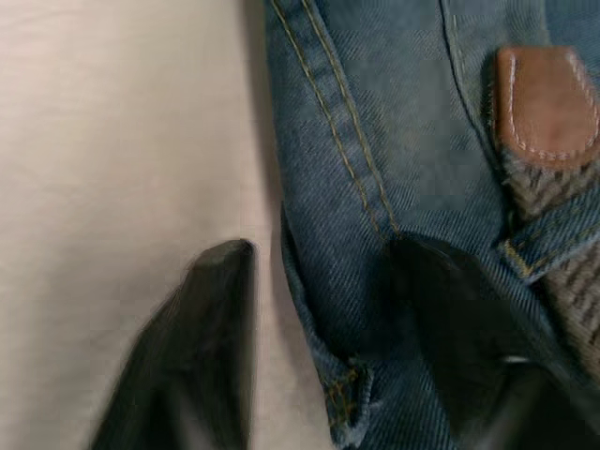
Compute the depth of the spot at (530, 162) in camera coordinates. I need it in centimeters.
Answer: 10.9 cm
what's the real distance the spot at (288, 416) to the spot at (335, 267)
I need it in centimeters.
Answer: 3.8 cm
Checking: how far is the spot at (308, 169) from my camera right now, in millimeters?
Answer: 105 mm
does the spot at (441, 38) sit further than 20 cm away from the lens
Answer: No
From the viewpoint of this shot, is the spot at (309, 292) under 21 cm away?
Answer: Yes
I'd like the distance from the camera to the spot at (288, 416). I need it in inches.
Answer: 3.5 in
